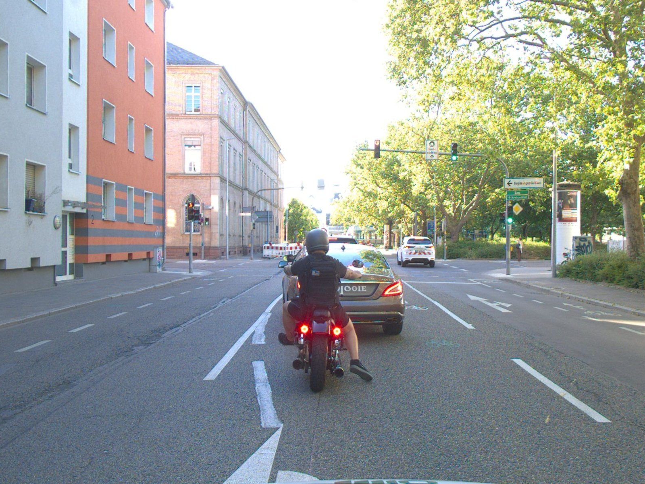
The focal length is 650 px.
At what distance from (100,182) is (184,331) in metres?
13.5

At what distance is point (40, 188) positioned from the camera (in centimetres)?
1904

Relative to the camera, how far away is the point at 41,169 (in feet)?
62.5

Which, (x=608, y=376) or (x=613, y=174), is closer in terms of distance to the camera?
(x=608, y=376)

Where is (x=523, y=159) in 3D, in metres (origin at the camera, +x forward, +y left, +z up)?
(48.70, -15.27, 5.92)

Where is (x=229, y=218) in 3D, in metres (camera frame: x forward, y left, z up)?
(54.05, 7.60, 1.84)

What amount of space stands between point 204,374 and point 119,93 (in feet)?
65.3

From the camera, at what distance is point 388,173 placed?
70.1 metres

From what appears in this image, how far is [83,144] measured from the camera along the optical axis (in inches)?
860

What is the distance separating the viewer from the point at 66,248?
21475 mm

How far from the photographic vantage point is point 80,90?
71.0 feet

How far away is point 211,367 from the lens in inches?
317

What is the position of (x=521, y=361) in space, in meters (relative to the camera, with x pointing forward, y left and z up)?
(8.35, -2.58, -1.48)

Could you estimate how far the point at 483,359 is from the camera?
27.6 ft

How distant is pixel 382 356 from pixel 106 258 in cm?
1784

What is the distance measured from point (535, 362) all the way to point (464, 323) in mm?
3840

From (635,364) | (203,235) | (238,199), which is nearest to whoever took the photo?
(635,364)

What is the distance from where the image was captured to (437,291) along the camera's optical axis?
65.3 feet

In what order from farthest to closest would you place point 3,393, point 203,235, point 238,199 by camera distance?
point 238,199 > point 203,235 > point 3,393

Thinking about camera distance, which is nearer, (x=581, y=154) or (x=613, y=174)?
(x=613, y=174)

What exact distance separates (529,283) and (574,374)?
54.9 ft

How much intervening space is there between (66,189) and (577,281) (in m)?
17.7

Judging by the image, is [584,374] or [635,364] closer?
[584,374]
